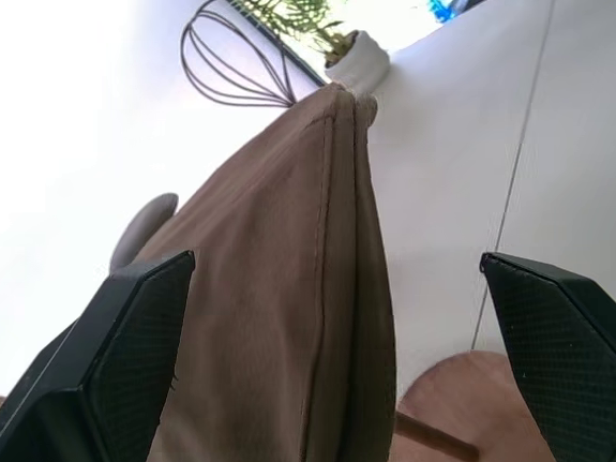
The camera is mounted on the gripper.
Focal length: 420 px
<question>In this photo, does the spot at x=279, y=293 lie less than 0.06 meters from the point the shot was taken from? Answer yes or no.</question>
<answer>no</answer>
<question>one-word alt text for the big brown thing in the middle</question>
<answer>Fabric</answer>
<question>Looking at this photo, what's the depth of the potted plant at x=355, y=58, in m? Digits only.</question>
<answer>0.678</answer>
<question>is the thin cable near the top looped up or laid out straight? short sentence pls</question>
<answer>The cable is looped up.</answer>
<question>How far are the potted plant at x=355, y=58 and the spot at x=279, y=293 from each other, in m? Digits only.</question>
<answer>0.645</answer>
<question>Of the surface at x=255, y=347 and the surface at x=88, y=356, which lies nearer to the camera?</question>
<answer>surface at x=88, y=356</answer>
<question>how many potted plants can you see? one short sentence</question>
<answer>There is one potted plant.</answer>
